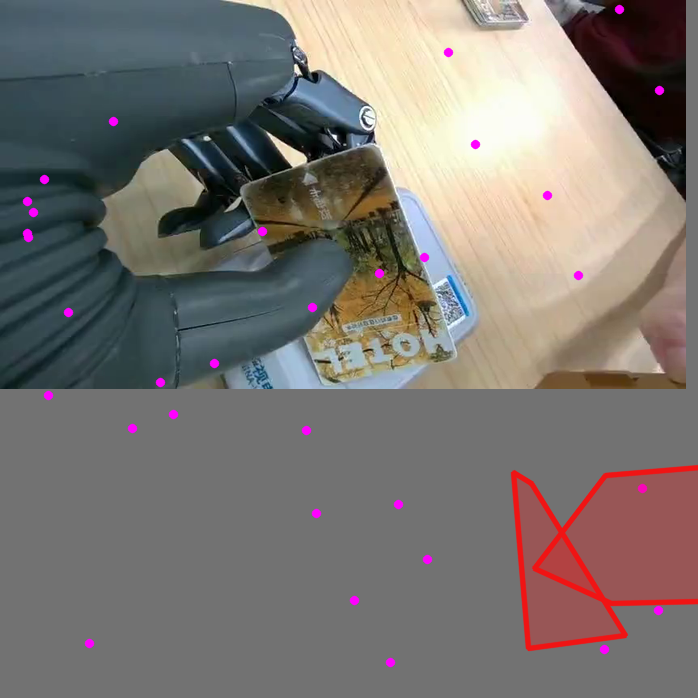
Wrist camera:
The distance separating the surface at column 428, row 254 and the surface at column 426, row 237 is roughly 0.9 cm.
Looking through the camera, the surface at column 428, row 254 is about 18.0 cm away.
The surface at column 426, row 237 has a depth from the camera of 18.4 cm.
